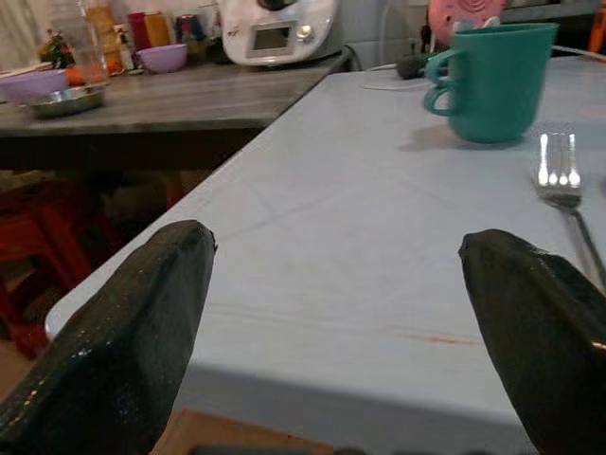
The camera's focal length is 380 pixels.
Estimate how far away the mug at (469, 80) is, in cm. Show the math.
Real span ≈ 8.9 cm
Edge pixels: (427, 78), (544, 84)
Apparent span = √((544 − 427)² + (84 − 78)²) = 117 px
Distance = focal length × real span ÷ apparent span = 380 × 8.9 ÷ 117 = 28.9 cm
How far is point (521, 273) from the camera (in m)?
0.075
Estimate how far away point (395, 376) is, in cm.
14.2
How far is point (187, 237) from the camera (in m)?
0.086
